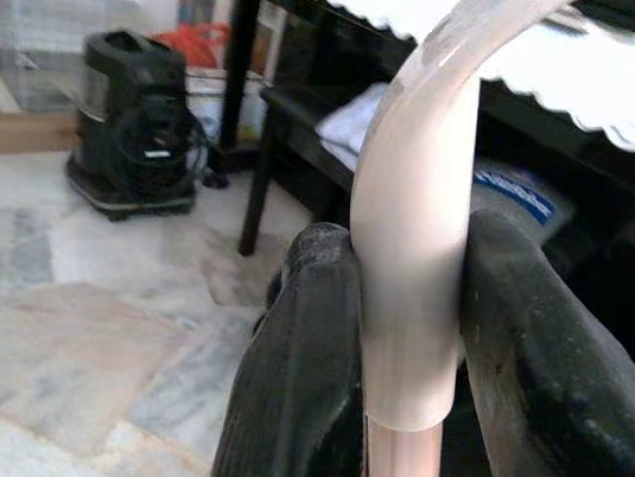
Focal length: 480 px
From the camera, how far is the spot at pixel (572, 30)? Give it in inches. 24.9
At what distance from the camera does the spot at pixel (284, 144) appear? Give it in inches. 39.3
How far off is the spot at pixel (539, 221) from whoever took this picture? Give it in inches. 27.9
Please report the distance between the lens and the spot at pixel (216, 268). Give it in inches. 45.5
How far is the spot at pixel (96, 470) from where the picture was taken? Give it in inches. 29.5
Is the camera closer to the spot at pixel (8, 342) than to the spot at pixel (386, 447)? Reply YES or NO. NO
What's the length of the vector from the spot at pixel (539, 221) to the spot at pixel (386, 447)? Give it in inches. 27.1
Measure the spot at pixel (284, 144) to the spot at pixel (96, 470), straight line. Give it in inches. 26.1
